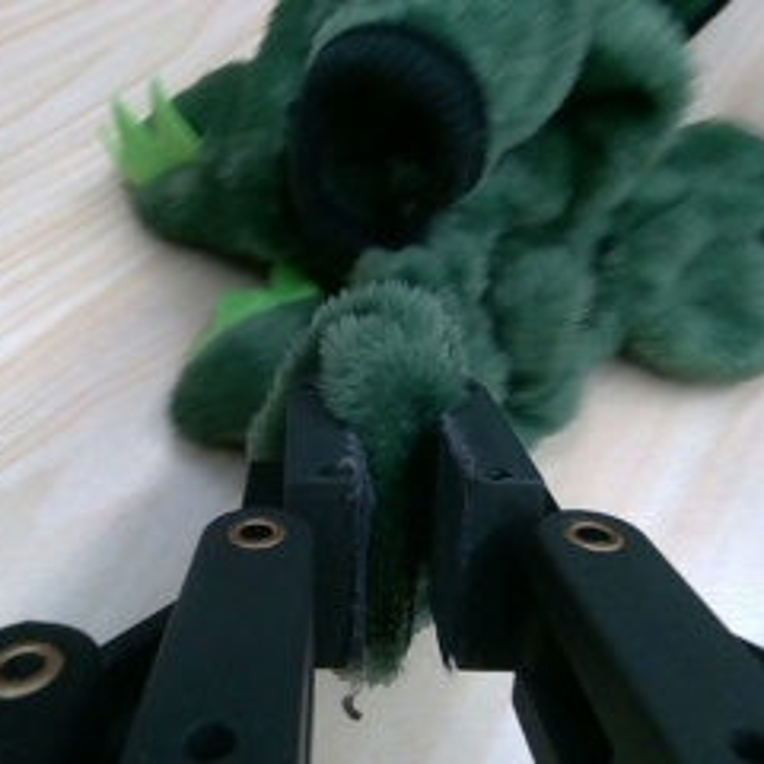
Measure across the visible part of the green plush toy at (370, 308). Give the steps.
Actual span ≈ 13.2 cm
Endpoints: (193, 436), (689, 80)
Span in pixels = sqrt((689 - 193)^2 + (436 - 80)^2) = 611 px
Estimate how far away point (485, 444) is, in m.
0.084
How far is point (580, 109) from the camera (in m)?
0.149
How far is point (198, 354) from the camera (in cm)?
16.8
